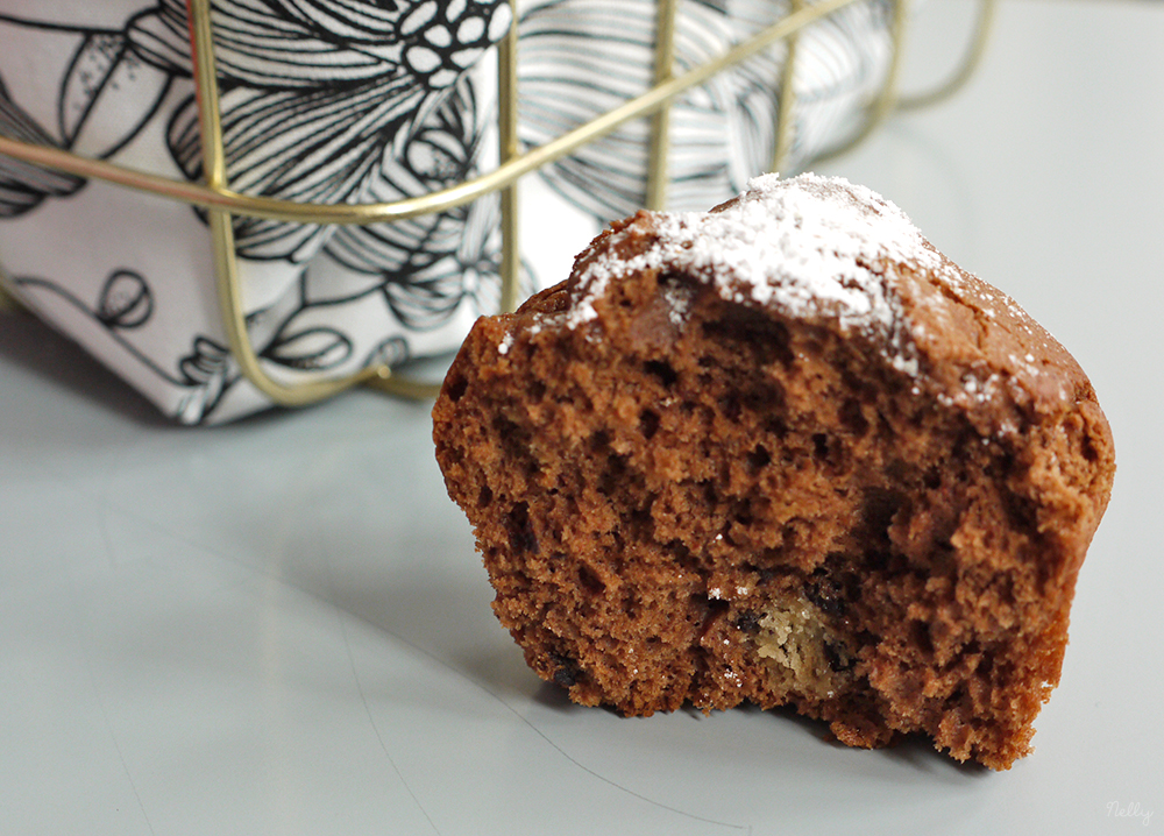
What's the range from the camera to the chocolate muffin?
17.9 cm.
What's the range from the camera to the point at (667,245)?
17.7 cm.
What's the range from the camera to the point at (1077,531)?
17.0 cm.
